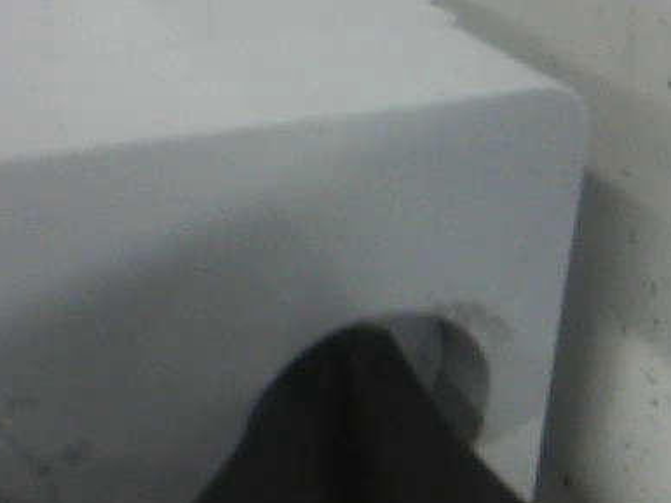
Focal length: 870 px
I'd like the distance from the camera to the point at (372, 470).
8.4 cm
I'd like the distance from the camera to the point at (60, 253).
8.7 cm
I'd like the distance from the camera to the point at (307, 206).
9.7 cm
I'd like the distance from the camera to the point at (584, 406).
14.6 cm
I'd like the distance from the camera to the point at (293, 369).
10.4 cm
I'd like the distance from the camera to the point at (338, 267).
10.1 cm
